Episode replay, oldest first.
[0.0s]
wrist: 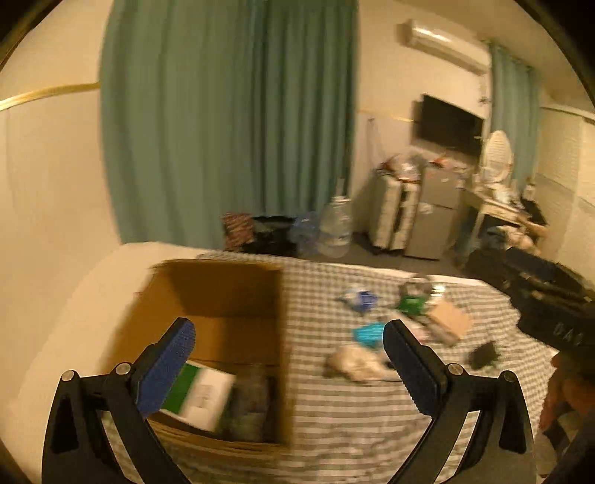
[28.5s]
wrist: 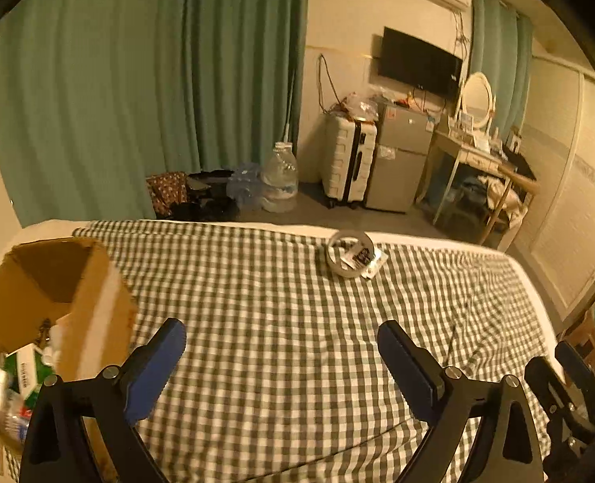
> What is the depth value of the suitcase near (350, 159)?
The camera is 1551 mm from the suitcase near (350, 159).
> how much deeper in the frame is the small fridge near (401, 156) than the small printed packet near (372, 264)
About 1100 mm.
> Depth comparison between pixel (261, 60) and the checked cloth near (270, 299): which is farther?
Pixel (261, 60) is further.
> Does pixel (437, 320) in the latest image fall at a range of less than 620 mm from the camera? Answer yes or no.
yes
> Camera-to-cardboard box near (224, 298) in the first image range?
Maybe 372 mm.
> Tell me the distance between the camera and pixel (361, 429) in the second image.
Depth: 224 mm.
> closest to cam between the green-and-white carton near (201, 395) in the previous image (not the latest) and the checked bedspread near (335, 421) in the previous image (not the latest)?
The closer one is the green-and-white carton.
